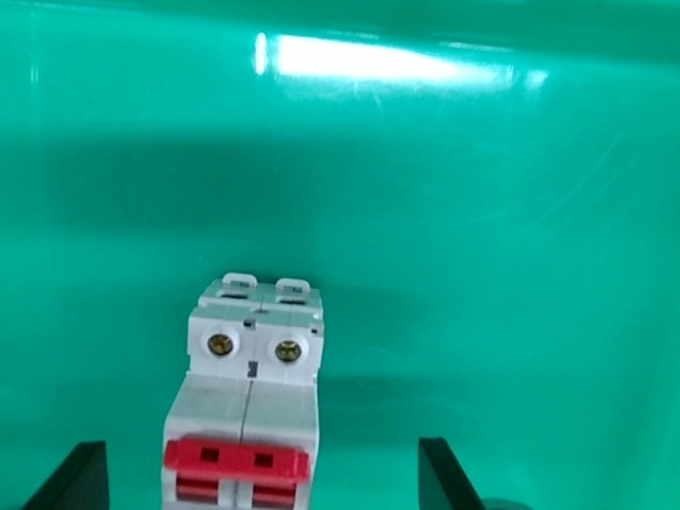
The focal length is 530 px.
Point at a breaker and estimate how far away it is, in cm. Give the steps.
Pixel: (241, 426)
Endpoints: (165, 423), (318, 432)
Span in pixels = sqrt((318 - 165)^2 + (432 - 423)^2) = 153 px
Physical span ≈ 3.5 cm
Distance = focal length * physical span / span in pixels = 530 * 3.5 / 153 = 12.1 cm
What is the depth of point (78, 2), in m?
0.155
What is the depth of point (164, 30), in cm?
15.7
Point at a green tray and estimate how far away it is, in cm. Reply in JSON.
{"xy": [462, 128], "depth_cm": 16.3}
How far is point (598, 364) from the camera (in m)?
0.183
